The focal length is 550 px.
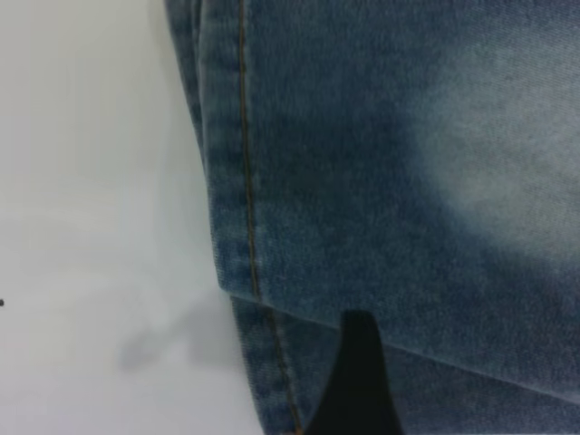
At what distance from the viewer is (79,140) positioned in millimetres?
208

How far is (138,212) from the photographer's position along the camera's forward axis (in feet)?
0.669

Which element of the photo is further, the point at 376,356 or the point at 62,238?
the point at 62,238

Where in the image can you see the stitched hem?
(242,180)

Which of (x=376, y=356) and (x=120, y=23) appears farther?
(x=120, y=23)

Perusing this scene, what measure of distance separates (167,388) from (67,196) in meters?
0.079

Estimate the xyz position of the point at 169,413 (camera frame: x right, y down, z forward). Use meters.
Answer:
(-0.043, 0.066, 0.195)

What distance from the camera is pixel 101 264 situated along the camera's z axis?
202 mm

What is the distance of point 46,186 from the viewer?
0.205 metres

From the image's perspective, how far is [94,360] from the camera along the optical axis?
0.647 ft

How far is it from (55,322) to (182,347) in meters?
0.046

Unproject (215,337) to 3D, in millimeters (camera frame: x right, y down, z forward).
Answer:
(-28, 41, 198)

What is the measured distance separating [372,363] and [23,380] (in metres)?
0.148

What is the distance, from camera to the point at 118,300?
0.656 ft

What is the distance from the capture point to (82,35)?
0.214 metres

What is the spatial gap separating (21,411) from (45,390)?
0.011 m

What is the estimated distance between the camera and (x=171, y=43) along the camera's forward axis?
21.2 cm
